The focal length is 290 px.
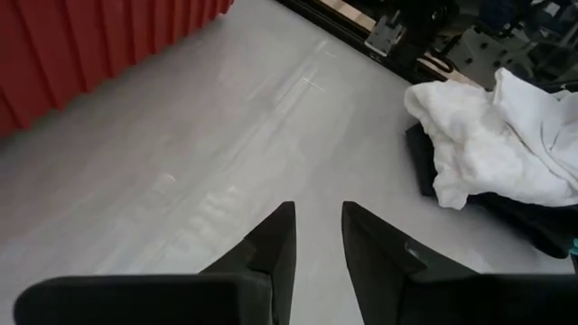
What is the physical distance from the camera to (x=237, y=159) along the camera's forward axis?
34.0 centimetres

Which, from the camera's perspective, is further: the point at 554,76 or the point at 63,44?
the point at 554,76

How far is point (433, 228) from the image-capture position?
0.383m

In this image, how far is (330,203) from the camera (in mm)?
349

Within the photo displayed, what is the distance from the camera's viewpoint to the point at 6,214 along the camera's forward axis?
234mm

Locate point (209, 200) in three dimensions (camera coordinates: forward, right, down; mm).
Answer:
(299, -83, 36)

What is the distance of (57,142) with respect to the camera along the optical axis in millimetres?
280

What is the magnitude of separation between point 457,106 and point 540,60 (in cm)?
467.4

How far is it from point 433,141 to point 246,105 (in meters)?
0.268

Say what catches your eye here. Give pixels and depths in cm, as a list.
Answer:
- white cloth [489,143]: 36.0 cm
- black garment [424,171]: 41.6 cm

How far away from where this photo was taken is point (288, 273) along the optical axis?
0.082 meters

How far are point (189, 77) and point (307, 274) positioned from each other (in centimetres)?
28.9

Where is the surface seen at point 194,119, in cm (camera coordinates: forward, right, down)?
(35.1, -11.7, -5.6)

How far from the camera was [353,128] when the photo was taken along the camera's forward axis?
0.443 m

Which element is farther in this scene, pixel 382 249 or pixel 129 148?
pixel 129 148

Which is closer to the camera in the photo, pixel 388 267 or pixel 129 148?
pixel 388 267

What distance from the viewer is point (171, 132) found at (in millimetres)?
331

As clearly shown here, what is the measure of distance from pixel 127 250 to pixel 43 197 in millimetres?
87
